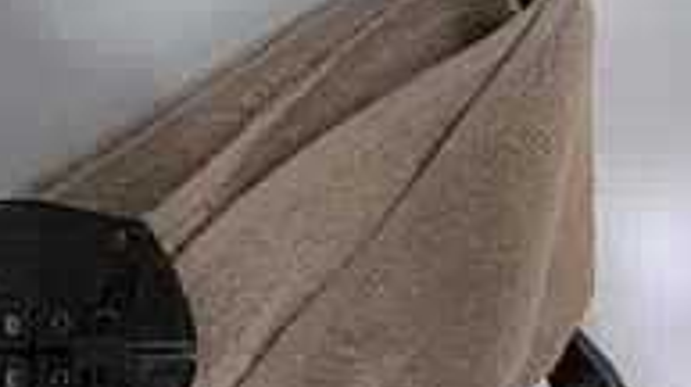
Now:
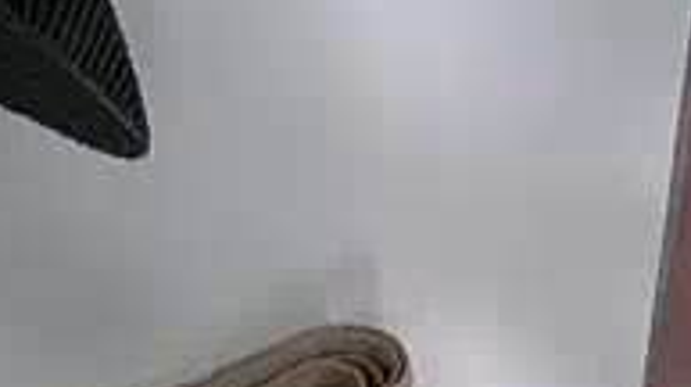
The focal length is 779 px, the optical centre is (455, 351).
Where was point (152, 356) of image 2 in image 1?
[173, 48]
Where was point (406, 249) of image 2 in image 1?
out of view
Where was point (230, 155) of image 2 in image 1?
out of view
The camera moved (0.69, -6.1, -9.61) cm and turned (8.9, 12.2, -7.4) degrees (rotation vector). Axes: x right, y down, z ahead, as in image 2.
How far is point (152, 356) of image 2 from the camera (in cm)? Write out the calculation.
In image 1: (173, 48)
Lens distortion: small
Corrected for the turn = (173, 48) rotated by (-8.9, -12.2, 7.4) degrees = (26, 112)
Disparity in y = 112 - 356 = -244 px
Pixels from centre = 112 - 351 = -239 px
Depth = (focal length * move down - pixels from centre * move ahead) / disparity = (779 * (-6.1) - (-239) * (-9.61)) / (-244) = (-4751.9 - 2296.79) / (-244) = -7048.69 / (-244) = 28.9 cm
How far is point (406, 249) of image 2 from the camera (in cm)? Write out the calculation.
In image 1: out of view, so can't triangulate
Estimated depth: about 37.1 cm
